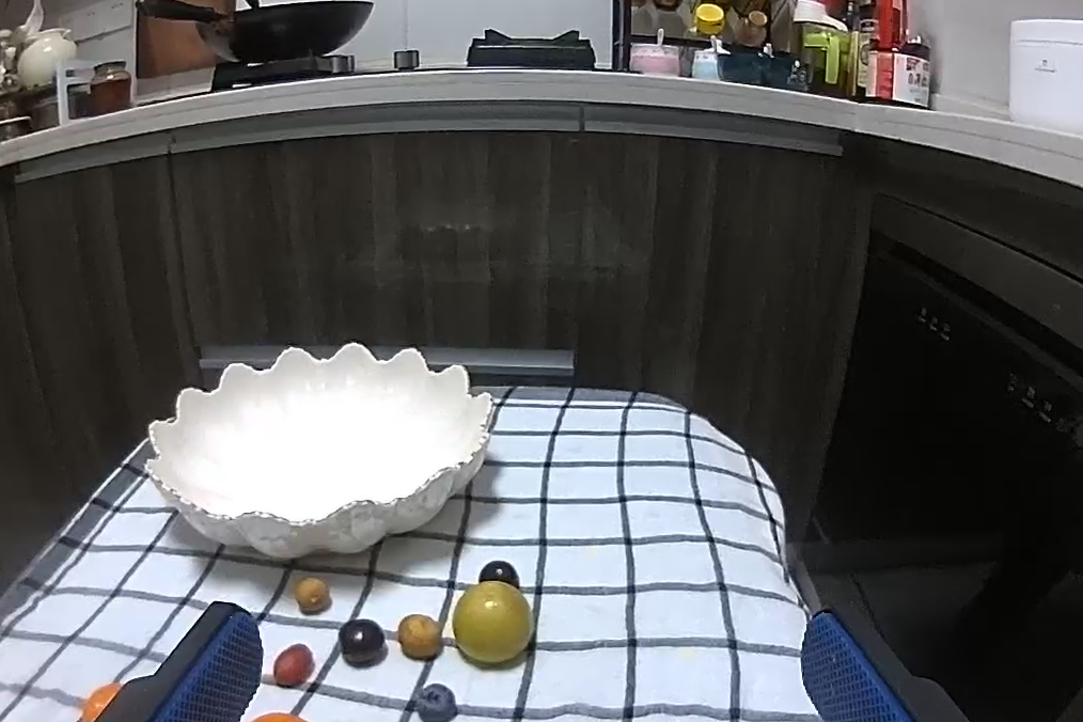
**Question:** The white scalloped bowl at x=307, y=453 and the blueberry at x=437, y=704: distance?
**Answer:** around 31.2 centimeters

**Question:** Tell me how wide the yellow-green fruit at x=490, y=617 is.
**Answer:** around 4.6 centimeters

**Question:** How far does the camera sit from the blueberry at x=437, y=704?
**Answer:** around 32.8 centimeters

